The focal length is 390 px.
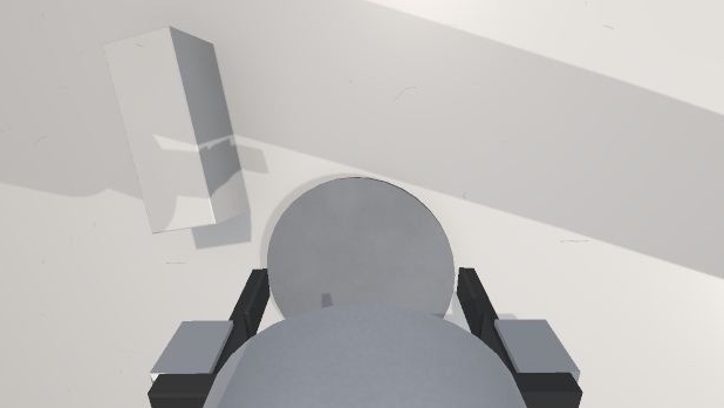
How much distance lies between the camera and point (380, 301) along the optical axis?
0.204 meters

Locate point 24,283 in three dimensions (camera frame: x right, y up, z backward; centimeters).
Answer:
(-21.5, -5.0, -24.8)

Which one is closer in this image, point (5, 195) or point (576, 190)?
point (576, 190)

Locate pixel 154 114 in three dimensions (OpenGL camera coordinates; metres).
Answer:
(-0.092, 0.040, -0.173)

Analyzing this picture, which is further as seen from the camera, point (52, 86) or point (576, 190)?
point (52, 86)

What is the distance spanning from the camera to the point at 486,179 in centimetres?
18.8

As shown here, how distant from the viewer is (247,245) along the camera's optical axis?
0.709 ft

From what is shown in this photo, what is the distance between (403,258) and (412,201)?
0.098 feet

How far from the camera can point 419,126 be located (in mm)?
189

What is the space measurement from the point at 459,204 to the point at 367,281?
0.062 m

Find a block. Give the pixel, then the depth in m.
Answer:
[177, 128], 0.172 m

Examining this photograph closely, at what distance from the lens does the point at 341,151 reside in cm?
19.8

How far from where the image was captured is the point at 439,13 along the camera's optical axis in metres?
0.179

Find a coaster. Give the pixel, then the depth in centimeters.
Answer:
[360,250], 20.1 centimeters

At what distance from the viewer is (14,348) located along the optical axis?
0.259m

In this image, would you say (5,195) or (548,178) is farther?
(5,195)

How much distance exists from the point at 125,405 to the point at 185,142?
0.623 feet

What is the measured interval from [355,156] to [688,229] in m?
0.156

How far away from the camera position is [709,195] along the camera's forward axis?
174mm
